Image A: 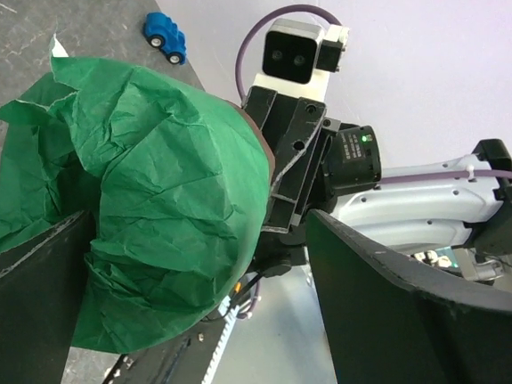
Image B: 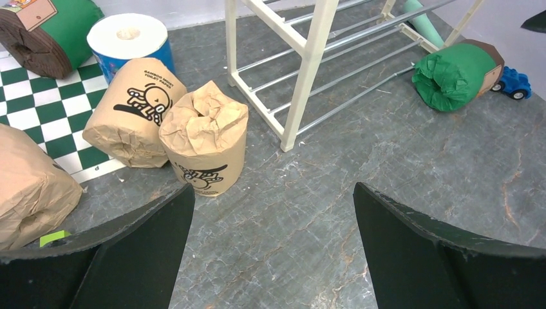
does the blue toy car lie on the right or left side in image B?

right

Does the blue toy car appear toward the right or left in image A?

left

